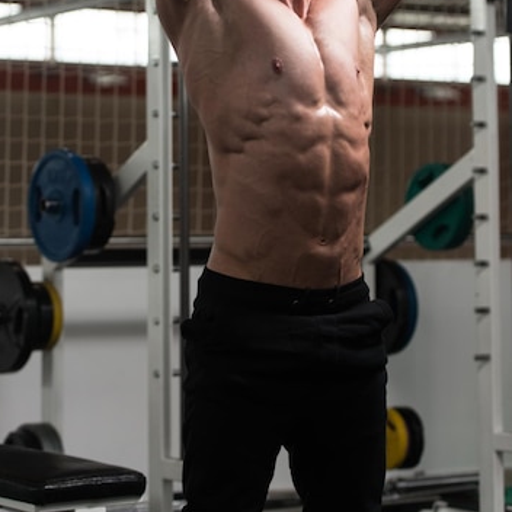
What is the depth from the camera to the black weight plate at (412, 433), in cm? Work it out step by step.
Edge pixels: (409, 407), (411, 468)
True span across the view: about 17.6 cm
Span in the image = sqrt((411 - 409)^2 + (468 - 407)^2) = 61 px
Focal length: about 1550 px
Distance = focal length * true span / span in the image = 1550 * 17.6 / 61 = 447.2 cm
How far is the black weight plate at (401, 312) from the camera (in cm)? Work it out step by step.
Edge pixels: (383, 257), (401, 351)
True span across the view: about 27.7 cm
Span in the image = sqrt((401 - 383)^2 + (351 - 257)^2) = 96 px
Distance = focal length * true span / span in the image = 1550 * 27.7 / 96 = 447.2 cm
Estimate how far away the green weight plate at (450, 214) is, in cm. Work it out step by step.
Edge pixels: (439, 162), (439, 251)
True span across the view: about 24.9 cm
Span in the image = 251 - 162 = 89 px
Distance = focal length * true span / span in the image = 1550 * 24.9 / 89 = 433.7 cm
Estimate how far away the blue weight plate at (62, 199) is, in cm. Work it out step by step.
Edge pixels: (61, 149), (61, 263)
True span across the view: about 29.6 cm
Span in the image = 263 - 149 = 114 px
Distance = focal length * true span / span in the image = 1550 * 29.6 / 114 = 402.5 cm
